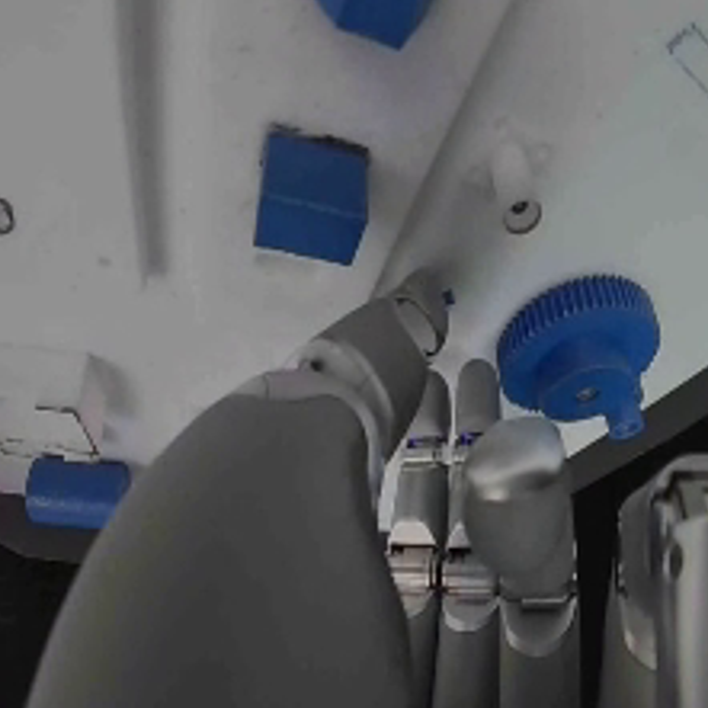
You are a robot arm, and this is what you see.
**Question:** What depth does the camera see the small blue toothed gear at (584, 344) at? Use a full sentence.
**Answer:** The camera is separated from the small blue toothed gear at (584, 344) by 13.9 cm.

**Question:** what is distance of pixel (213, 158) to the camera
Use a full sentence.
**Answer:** The range from the camera to pixel (213, 158) is 9.5 cm.

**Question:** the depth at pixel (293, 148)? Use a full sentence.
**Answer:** In this image, the depth of pixel (293, 148) is roughly 8.9 cm.

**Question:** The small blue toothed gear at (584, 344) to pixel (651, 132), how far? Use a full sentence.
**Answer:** The distance from the small blue toothed gear at (584, 344) to pixel (651, 132) is 6.3 cm.

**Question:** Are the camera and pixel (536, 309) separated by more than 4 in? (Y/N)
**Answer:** Y.

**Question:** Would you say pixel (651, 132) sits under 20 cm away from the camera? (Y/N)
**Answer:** Y.

